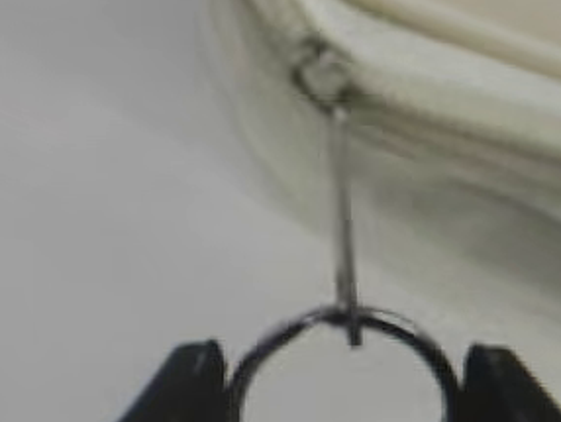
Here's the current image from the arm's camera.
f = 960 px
Q: The surface at (26, 350) — depth? Measure in millimetres. Use a full sentence.
A: The z-distance from the camera to the surface at (26, 350) is 222 millimeters.
Q: The surface at (440, 265) — depth? Measure in millimetres. Use a full sentence.
A: From where the picture was taken, the surface at (440, 265) is about 216 millimeters away.
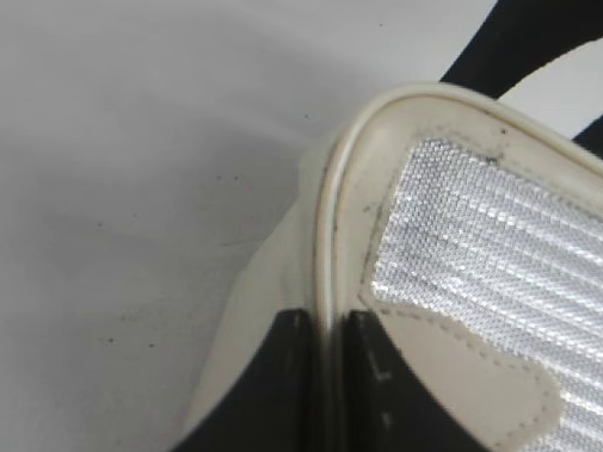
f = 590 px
Q: The surface at (373, 320) — depth? Measure in millimetres. Use a full sentence.
A: The z-distance from the camera to the surface at (373, 320) is 113 millimeters.
Q: The surface at (195, 2) — depth? Measure in millimetres. Use a full sentence.
A: From where the picture was taken, the surface at (195, 2) is about 288 millimeters away.
